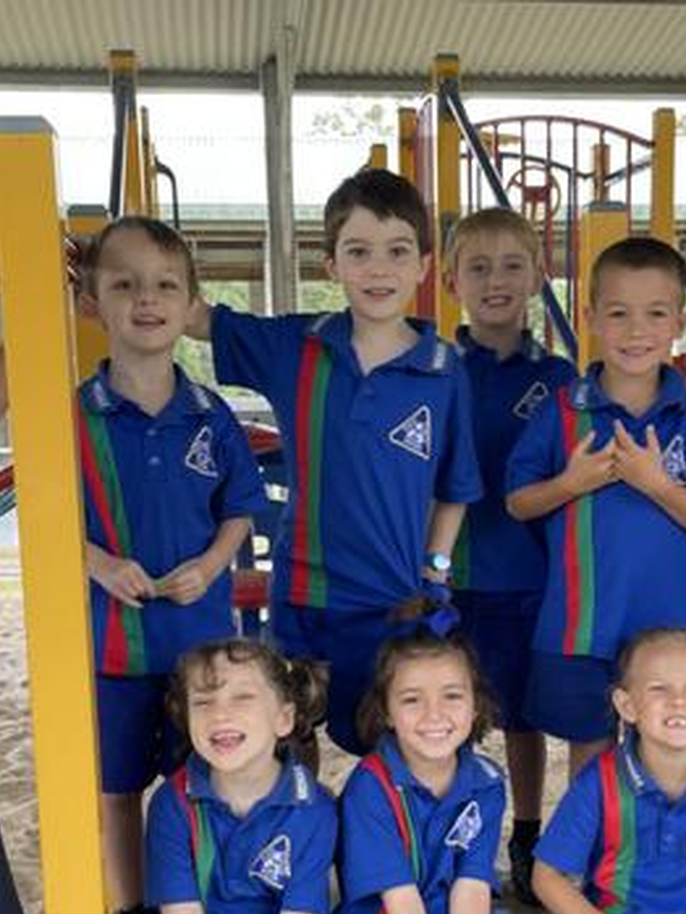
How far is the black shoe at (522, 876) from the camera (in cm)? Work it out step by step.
Edges: (522, 835), (525, 906)
Real size across the line of sight ~ 17.3 cm
Apparent size = sqrt((525 - 522)**2 + (906 - 835)**2) = 71 px
Focal length ~ 1110 px
Depth = focal length * real size / apparent size = 1110 * 17.3 / 71 = 270.5 cm
